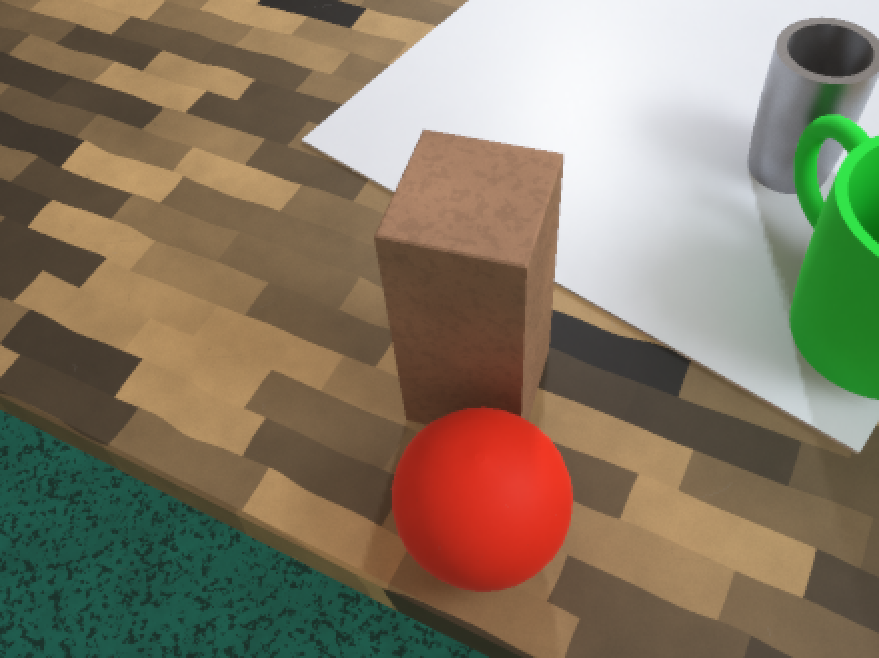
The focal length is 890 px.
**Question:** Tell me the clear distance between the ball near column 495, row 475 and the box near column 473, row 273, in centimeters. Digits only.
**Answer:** 0.6

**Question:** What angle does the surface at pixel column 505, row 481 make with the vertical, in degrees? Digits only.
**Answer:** 69

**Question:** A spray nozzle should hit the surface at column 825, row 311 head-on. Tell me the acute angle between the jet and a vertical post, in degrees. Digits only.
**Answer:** 87

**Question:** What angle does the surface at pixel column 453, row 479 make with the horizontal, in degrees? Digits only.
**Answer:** 21

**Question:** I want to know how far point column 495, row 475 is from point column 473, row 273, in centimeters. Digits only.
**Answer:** 7.0

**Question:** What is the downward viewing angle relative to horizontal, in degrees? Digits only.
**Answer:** 56

